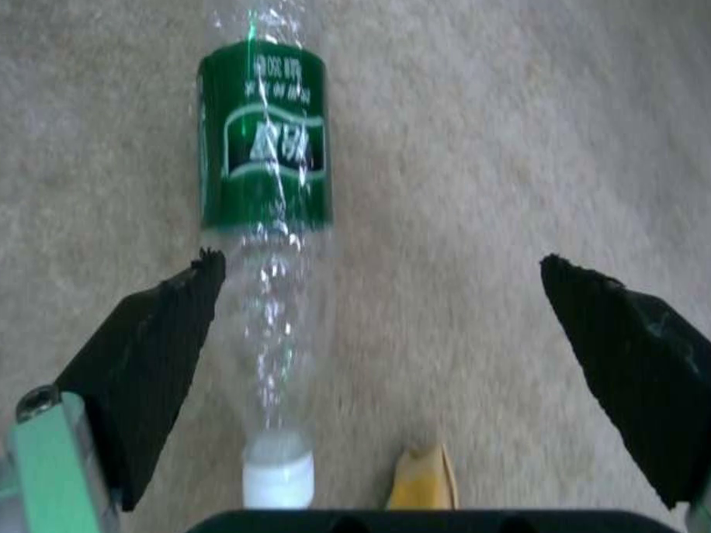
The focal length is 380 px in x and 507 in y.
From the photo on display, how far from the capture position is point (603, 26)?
35.1 cm

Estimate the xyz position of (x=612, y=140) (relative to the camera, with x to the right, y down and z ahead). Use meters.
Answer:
(0.232, -0.086, 0.343)

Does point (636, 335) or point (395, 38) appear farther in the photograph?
point (395, 38)

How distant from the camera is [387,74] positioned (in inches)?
9.99

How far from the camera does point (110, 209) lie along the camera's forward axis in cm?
18.0

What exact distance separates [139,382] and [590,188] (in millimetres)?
357

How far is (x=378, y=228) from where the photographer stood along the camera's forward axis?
240 millimetres

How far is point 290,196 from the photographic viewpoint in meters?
0.152

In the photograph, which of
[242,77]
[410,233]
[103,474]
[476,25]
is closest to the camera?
[103,474]

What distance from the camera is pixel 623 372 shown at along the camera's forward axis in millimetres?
91

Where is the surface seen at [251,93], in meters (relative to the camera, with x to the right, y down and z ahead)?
(-0.040, -0.051, 0.148)

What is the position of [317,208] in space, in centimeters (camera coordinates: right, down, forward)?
(-1.6, -1.8, 15.8)

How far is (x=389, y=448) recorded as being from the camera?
0.228 m

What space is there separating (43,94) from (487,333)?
0.892 feet

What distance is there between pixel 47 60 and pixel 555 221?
0.334 metres

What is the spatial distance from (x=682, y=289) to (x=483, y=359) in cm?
25.5

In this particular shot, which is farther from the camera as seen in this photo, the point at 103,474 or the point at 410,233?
the point at 410,233

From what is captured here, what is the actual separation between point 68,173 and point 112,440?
0.496 ft

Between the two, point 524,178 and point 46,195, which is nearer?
point 46,195

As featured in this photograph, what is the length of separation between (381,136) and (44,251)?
0.184m

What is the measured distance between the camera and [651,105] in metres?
0.373

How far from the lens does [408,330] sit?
242 mm

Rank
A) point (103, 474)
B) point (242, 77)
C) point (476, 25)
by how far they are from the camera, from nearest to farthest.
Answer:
1. point (103, 474)
2. point (242, 77)
3. point (476, 25)
